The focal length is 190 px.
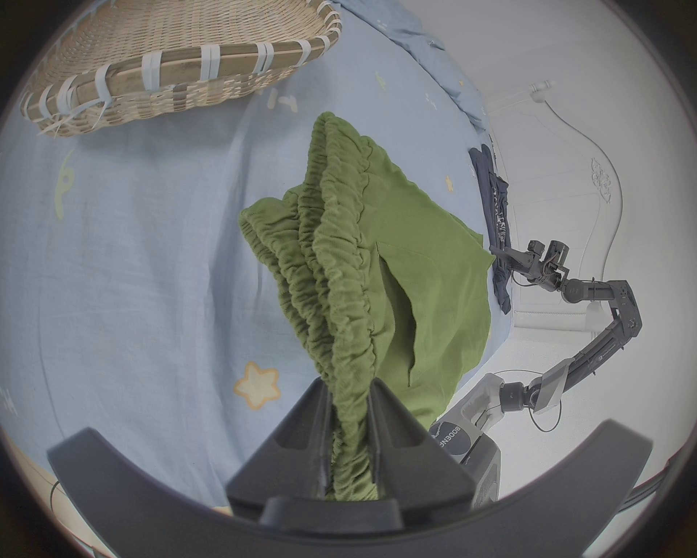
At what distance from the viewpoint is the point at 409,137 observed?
0.244m

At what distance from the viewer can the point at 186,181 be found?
3.55 inches

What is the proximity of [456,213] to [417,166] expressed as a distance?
0.138 metres

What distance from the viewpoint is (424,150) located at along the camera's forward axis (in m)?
0.268

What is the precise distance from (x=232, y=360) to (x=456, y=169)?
0.508 m

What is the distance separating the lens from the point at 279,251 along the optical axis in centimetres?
7.4

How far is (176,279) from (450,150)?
0.518 m

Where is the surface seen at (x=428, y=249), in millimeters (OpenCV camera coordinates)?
(96, -36, 214)

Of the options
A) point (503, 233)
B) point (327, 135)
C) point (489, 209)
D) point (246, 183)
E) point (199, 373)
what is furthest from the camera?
point (503, 233)

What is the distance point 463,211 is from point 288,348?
0.413 m

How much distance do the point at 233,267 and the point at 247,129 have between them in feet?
0.359

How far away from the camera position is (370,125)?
7.58 inches

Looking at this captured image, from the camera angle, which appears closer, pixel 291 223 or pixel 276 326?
pixel 291 223

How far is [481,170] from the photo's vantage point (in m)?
0.463

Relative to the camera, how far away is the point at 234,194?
111mm

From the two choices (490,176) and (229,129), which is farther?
(490,176)

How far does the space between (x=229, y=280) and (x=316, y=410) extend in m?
0.095

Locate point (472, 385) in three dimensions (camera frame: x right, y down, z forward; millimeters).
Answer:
(329, 282, 402)

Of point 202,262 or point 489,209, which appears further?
point 489,209

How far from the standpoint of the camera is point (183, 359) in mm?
89

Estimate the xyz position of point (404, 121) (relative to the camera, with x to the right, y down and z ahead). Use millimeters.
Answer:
(89, -253, 241)

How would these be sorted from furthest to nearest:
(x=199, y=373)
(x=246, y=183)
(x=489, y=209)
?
(x=489, y=209)
(x=246, y=183)
(x=199, y=373)

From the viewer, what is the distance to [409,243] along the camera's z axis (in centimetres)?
19.2
